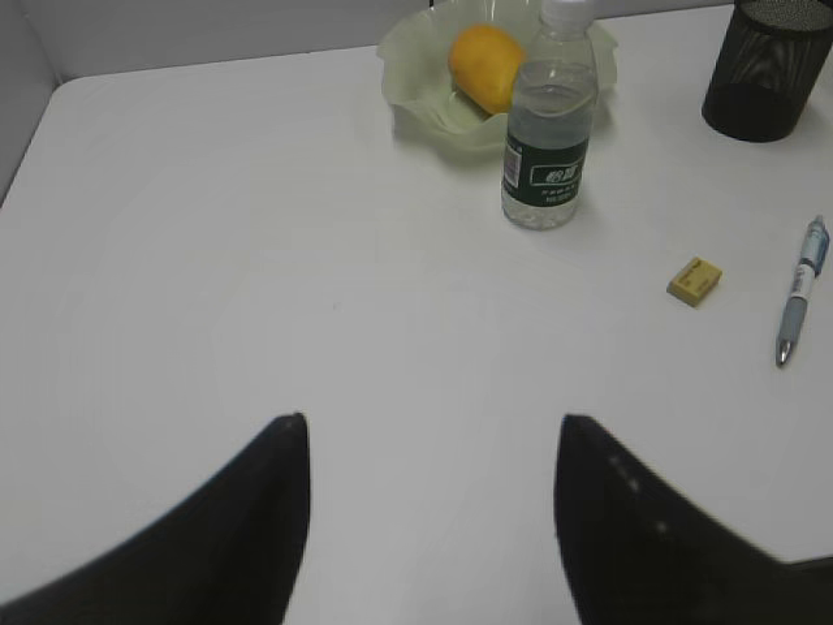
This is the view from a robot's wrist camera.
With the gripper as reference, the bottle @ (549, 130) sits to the right.
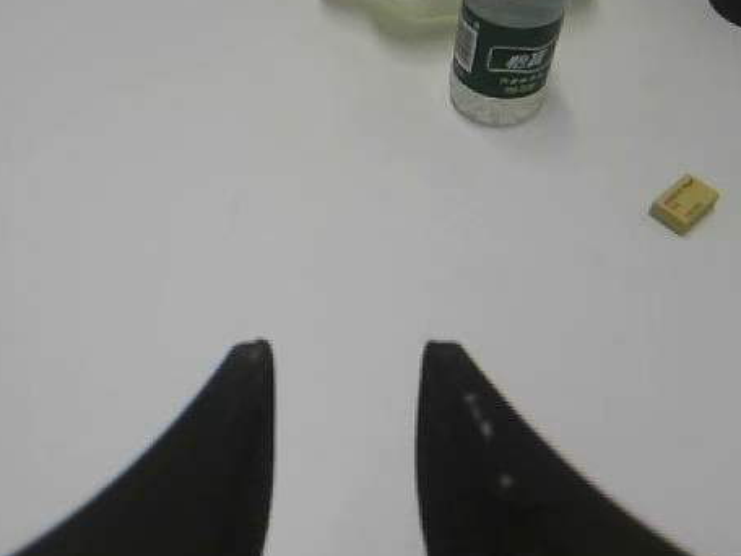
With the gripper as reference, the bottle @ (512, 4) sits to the right.
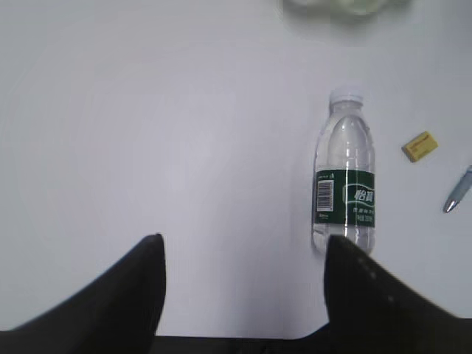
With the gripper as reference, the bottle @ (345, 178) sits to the right.
